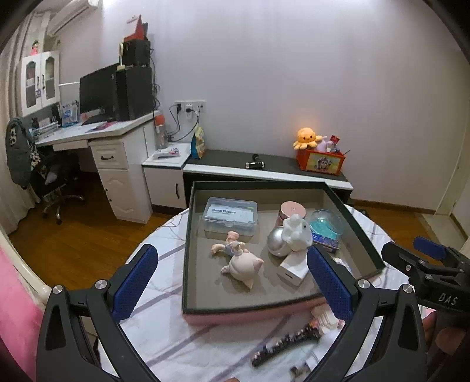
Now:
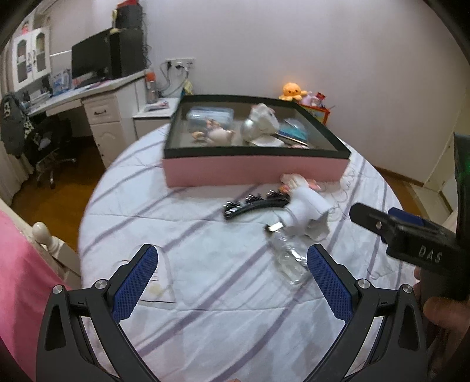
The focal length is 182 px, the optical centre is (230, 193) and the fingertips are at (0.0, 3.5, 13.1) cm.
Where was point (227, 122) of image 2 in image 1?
[251, 225]
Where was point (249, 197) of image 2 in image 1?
[278, 342]
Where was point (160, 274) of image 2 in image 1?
out of view
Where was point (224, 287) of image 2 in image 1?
out of view
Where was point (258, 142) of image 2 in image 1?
[288, 264]
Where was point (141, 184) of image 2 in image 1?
[159, 319]
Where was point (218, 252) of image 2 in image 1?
out of view
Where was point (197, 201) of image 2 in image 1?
[223, 346]
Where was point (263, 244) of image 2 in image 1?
out of view
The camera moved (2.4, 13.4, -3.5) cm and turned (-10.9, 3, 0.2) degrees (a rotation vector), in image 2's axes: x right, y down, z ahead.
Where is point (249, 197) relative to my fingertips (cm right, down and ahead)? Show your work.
Match in image 1: (278, 342)
Lens distortion: too large to triangulate
Depth by eye ≈ 21.8 cm
Right of the camera = (x − centre x) × depth ÷ focal length = (249 − 230) × 21.8 ÷ 182 = 2.3 cm
Down from the camera = (y − centre y) × depth ÷ focal length = (197 − 193) × 21.8 ÷ 182 = 0.5 cm
From the fingertips = (right, down, depth) − fingertips = (2.3, 0.5, 21.8) − (0.0, 3.5, 13.1) = (2.3, -3.0, 8.7) cm
Between the fingers? no
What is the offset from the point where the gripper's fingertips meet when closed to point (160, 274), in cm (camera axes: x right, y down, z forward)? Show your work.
Match in image 1: out of view, so can't triangulate
Depth by eye ≈ 14.9 cm
Right of the camera ≈ -6.6 cm
Down from the camera ≈ 7.6 cm
From the fingertips = (right, down, depth) − fingertips = (-6.6, 7.6, 14.9) − (0.0, 3.5, 13.1) = (-6.6, 4.1, 1.8) cm
Between the fingers? no
